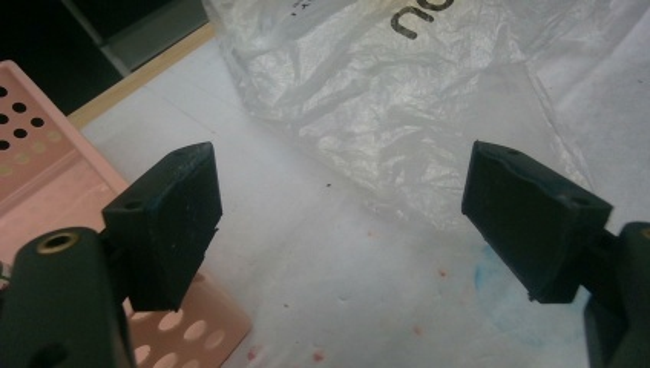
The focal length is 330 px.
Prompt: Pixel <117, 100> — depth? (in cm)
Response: Close to 38.5 cm.

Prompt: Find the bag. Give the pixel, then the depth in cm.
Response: <399, 108>, 23.4 cm

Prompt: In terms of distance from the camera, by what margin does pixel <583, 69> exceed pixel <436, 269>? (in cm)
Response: The gap is 5.3 cm.

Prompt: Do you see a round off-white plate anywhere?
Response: no

